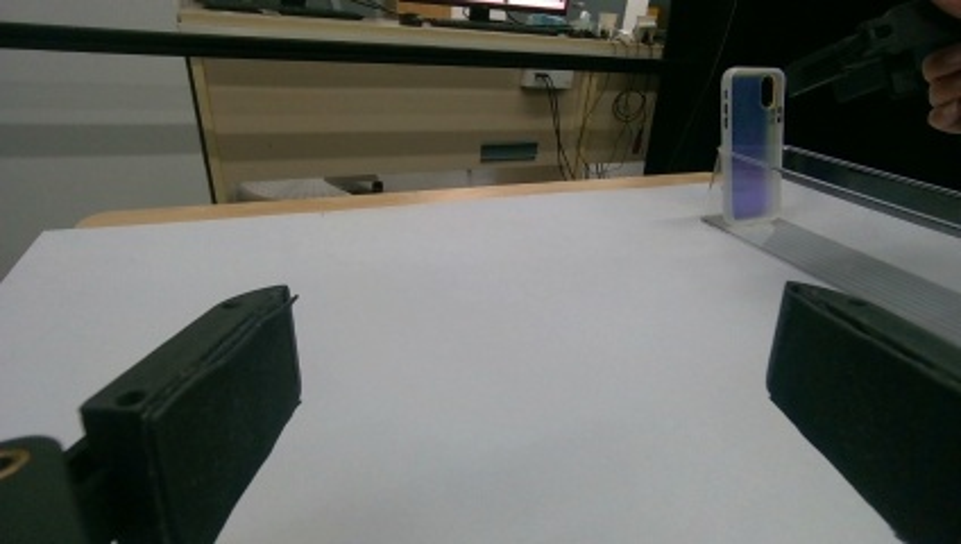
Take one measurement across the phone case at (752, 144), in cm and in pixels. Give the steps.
True span ≈ 14.4 cm
Edge pixels: (752, 69), (752, 221)
Apparent span = 221 - 69 = 152 px
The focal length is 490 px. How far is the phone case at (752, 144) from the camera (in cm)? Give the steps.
Distance from the camera = focal length × true span / apparent span = 490 × 14.4 / 152 = 46.4 cm
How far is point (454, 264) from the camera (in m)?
0.37
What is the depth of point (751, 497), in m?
0.20
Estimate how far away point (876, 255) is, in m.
0.40
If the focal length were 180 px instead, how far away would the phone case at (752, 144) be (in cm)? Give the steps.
Distance from the camera = focal length × true span / apparent span = 180 × 14.4 / 152 = 17.1 cm
